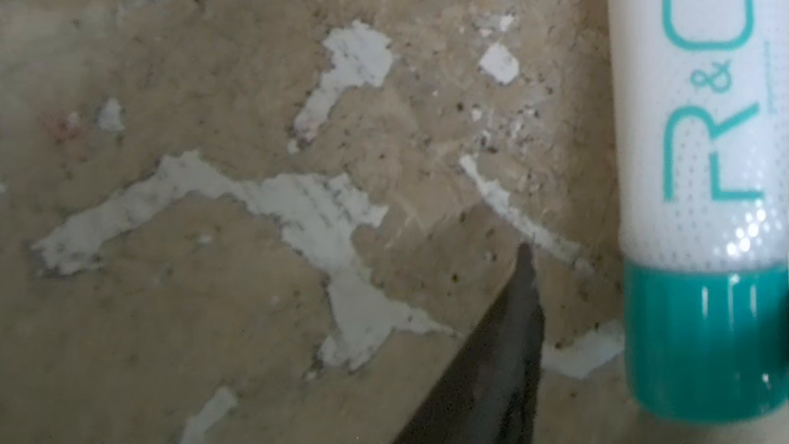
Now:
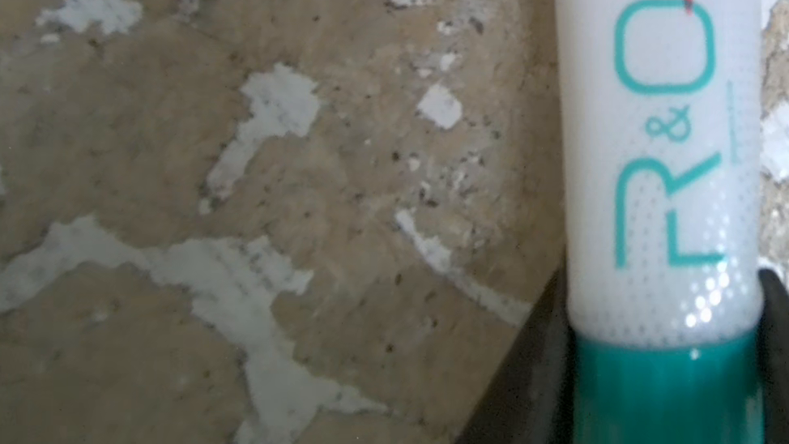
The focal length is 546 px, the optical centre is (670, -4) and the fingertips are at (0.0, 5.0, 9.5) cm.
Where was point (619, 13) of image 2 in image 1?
out of view
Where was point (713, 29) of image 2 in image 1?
out of view
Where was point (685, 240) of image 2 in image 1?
[727, 178]
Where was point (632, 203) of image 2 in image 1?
[678, 145]
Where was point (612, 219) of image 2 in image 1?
[660, 159]
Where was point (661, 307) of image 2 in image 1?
[704, 236]
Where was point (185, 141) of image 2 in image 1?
[275, 88]
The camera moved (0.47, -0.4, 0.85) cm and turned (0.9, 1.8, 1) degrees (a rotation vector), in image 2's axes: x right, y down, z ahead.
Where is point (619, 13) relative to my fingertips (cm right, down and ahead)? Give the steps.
In image 1: out of view, so can't triangulate
Depth: about 8.4 cm
Right of the camera = (x - centre x) * depth / focal length = (619 - 670) * 8.4 / 546 = -0.8 cm
Down from the camera = (y - centre y) * depth / focal length = (13 - (-4)) * 8.4 / 546 = 0.3 cm
Offset = (right, down, depth) - fingertips = (-0.8, 0.3, 8.4) - (0.0, 5.0, 9.5) = (-0.8, -4.7, -1.1) cm
Between the fingers? no
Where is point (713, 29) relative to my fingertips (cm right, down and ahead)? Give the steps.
In image 1: out of view, so can't triangulate
Depth: about 8.5 cm
Right of the camera = (x - centre x) * depth / focal length = (713 - 670) * 8.5 / 546 = 0.7 cm
Down from the camera = (y - centre y) * depth / focal length = (29 - (-4)) * 8.5 / 546 = 0.5 cm
Offset = (right, down, depth) - fingertips = (0.7, 0.5, 8.5) - (0.0, 5.0, 9.5) = (0.7, -4.5, -1.0) cm
Between the fingers? no
